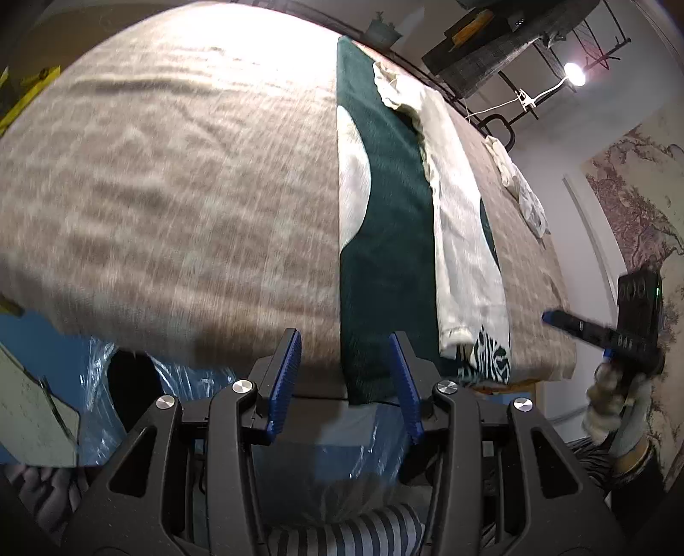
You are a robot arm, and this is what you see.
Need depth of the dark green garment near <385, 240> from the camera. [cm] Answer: 20.8 centimeters.
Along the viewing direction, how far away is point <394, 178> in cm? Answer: 24.8 centimeters.
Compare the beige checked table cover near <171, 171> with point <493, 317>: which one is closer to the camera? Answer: The beige checked table cover near <171, 171>.
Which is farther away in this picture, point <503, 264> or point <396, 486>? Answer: Point <396, 486>.
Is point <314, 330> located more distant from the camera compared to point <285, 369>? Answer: Yes.
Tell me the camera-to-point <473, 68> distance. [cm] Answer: 67.0 centimeters.
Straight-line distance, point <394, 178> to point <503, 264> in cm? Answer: 21.0 centimeters.
